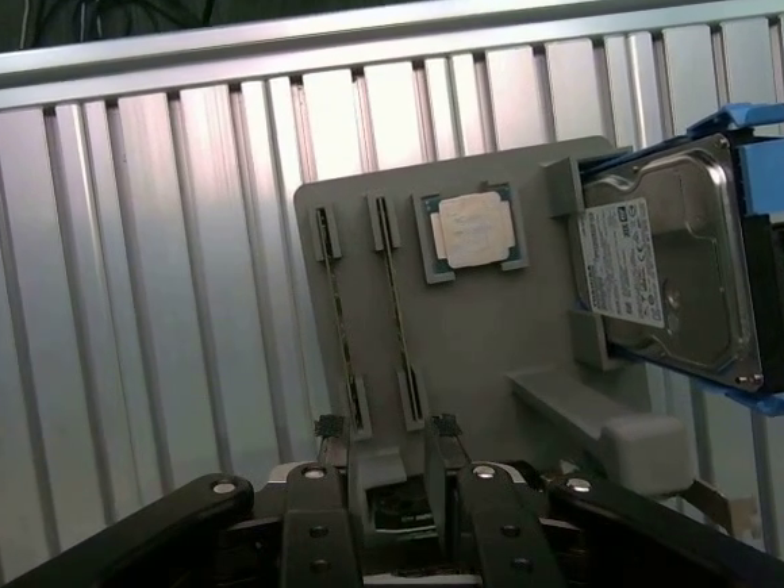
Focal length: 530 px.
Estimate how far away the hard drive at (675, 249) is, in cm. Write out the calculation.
Physical size ≈ 10.2 cm
Endpoints: (650, 152), (710, 378)
Size in pixels = √((710 - 650)² + (378 - 152)²) = 234 px
Distance from the camera = focal length · physical size / size in pixels = 530 · 10.2 / 234 = 23.1 cm
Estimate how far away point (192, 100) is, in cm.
34.3
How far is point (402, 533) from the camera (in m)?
0.271
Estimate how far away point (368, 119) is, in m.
0.348
